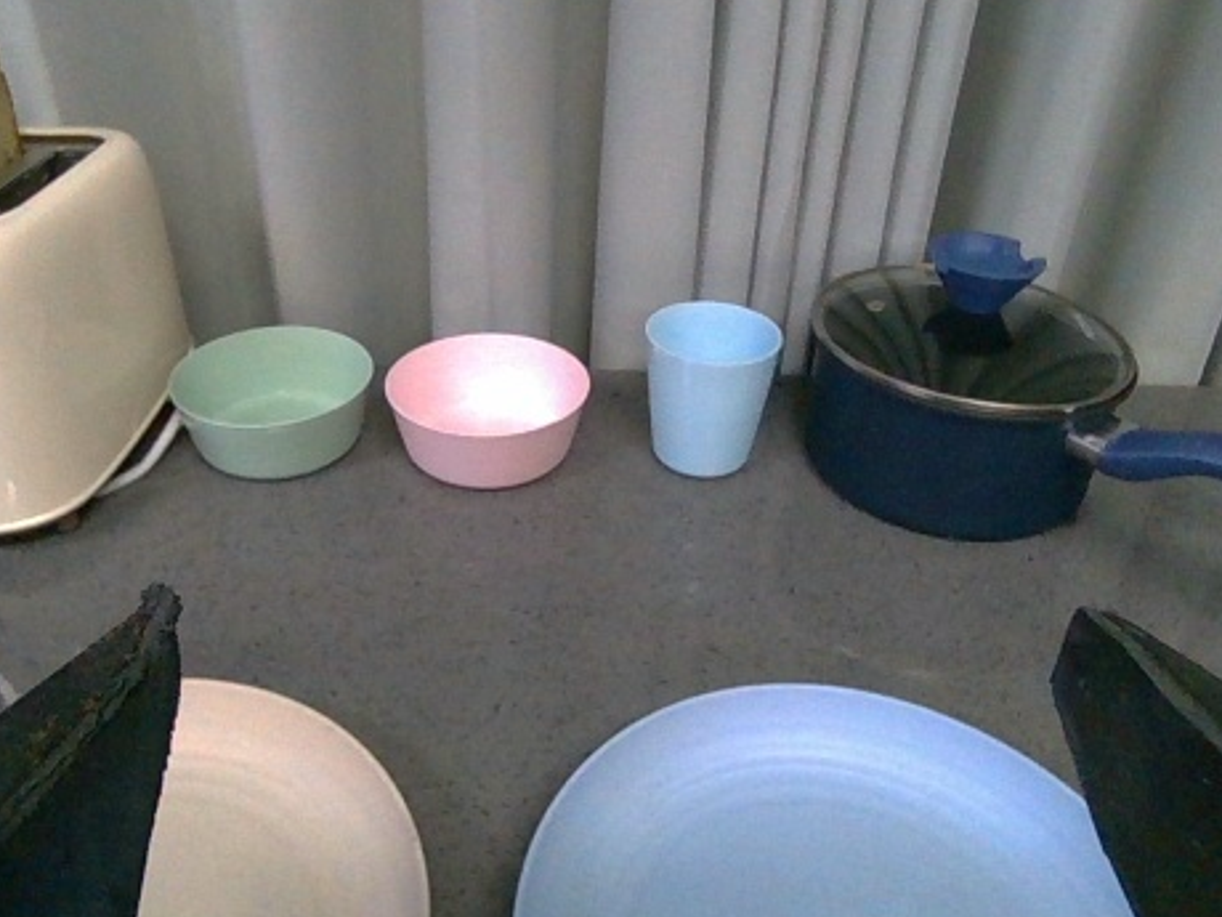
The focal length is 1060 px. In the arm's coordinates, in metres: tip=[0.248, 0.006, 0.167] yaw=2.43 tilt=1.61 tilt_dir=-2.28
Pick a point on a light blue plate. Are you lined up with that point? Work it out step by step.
Light blue plate: at (819, 870)
Where the gripper would land, going straight down: below the picture
Error right in the picture ≈ 0.091 m
Error up in the picture ≈ 0.183 m
Picture right, in the arm's axes = (cos(yaw), sin(yaw)) = (cos(2.43), sin(2.43)) = (-0.757, 0.653)
Picture up, in the arm's axes = (-sin(yaw), cos(yaw)) = (-0.653, -0.757)
Move = error right × picture right + error up × picture up = 0.091 × (-0.757, 0.653) + 0.183 × (-0.653, -0.757) = (-0.188, -0.079) m
New position = tip + move = (0.248, 0.006) + (-0.188, -0.079) = (0.060, -0.073) m
Distance to move = √((-0.188)² + (-0.079)²) = 0.204 m
Lined up (within 0.02 m)? 0.204 ≥ 0.02, so no
